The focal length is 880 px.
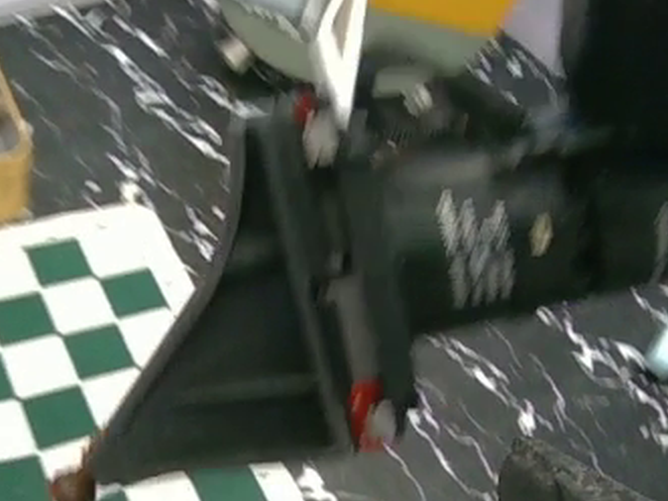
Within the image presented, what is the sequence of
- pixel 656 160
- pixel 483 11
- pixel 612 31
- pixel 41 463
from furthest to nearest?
pixel 483 11 → pixel 41 463 → pixel 656 160 → pixel 612 31

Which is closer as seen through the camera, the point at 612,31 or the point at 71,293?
the point at 612,31

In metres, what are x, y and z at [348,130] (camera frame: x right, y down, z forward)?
(0.003, -0.030, 0.231)

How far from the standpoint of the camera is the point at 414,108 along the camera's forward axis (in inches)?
30.14

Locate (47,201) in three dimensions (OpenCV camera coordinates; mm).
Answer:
(-197, -34, 592)

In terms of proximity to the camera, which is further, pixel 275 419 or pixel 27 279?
pixel 27 279

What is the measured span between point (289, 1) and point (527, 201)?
85mm

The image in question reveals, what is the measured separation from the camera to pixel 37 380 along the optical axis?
0.49 metres

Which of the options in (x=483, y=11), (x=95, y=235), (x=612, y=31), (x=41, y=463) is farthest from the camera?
(x=483, y=11)

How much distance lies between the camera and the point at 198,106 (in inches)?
27.65

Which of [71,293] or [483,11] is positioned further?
[483,11]

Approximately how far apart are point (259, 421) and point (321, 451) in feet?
0.07

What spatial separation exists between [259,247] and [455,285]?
2.18 inches

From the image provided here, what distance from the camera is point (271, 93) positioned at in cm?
73.8

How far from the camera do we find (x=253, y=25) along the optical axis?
692mm

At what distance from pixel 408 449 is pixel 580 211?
320mm

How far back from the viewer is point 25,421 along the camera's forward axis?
47.3 cm

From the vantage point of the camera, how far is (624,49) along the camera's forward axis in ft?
0.71

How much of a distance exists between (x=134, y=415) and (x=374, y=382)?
0.241ft

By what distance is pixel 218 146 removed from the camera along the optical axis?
676 mm

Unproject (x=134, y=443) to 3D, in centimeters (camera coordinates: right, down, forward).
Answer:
(-6.0, 5.8, 25.5)

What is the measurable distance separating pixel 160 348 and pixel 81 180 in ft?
1.28

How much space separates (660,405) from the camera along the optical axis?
0.62 meters
